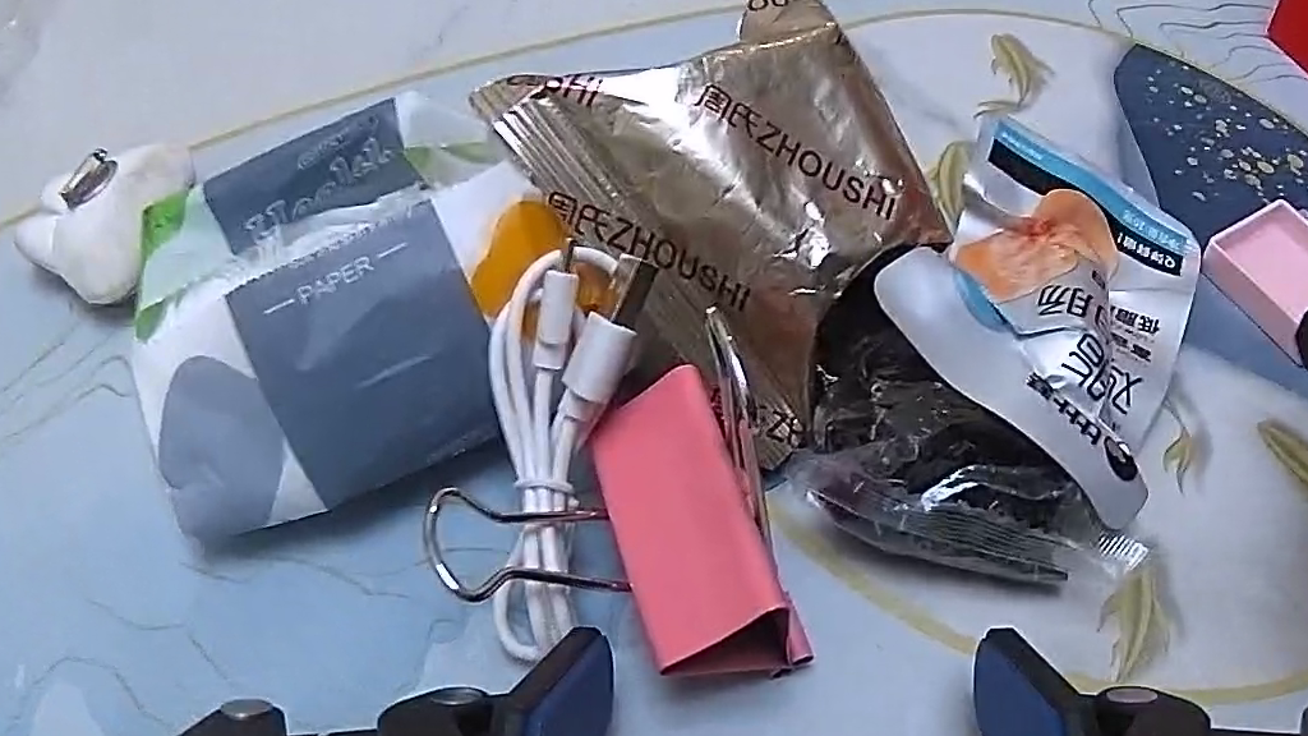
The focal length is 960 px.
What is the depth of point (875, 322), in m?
0.187
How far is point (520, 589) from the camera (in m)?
0.173
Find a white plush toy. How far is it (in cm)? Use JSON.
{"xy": [90, 228], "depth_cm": 19.6}
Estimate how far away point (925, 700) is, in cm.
17.3
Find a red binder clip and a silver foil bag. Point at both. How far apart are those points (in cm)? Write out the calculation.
Red binder clip: at (678, 475), depth ≈ 16.2 cm
Silver foil bag: at (756, 165), depth ≈ 18.1 cm
Difference across the image ≈ 6.0 cm
Depth difference = 18.1 − 16.2 = 1.9 cm
Total distance = √(difference across the image² + depth difference²) = √(6.0² + 1.9²) = 6.3 cm
